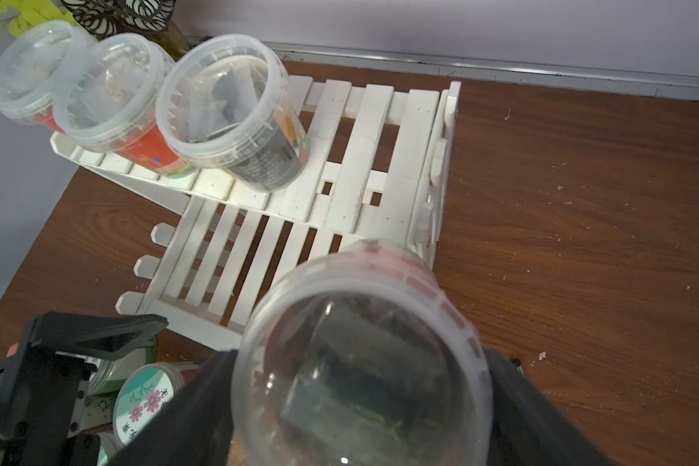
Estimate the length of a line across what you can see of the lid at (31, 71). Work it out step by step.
Physical size ≈ 6.6 cm
Endpoints: (3, 113), (66, 22)
Apparent size = √((66 - 3)² + (113 - 22)²) = 111 px
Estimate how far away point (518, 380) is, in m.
0.079
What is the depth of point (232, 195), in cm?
22.2
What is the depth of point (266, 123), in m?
0.159
